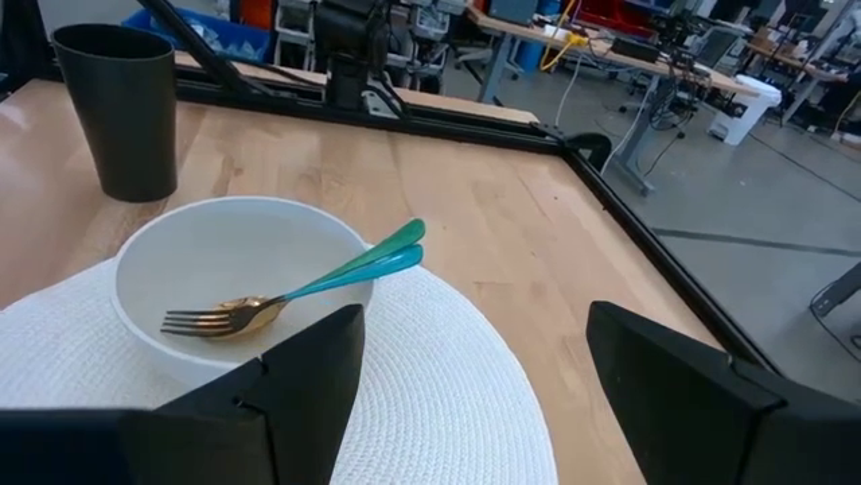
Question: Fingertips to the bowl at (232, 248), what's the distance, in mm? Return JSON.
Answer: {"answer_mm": 258}

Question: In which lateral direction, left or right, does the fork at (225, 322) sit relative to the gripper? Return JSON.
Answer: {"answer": "left"}

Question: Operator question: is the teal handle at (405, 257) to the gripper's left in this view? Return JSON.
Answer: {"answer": true}

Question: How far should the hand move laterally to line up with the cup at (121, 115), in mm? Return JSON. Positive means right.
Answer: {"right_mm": -251}

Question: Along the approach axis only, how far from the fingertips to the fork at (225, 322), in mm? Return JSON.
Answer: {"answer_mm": 156}

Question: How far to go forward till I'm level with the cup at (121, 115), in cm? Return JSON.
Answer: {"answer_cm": 25.1}

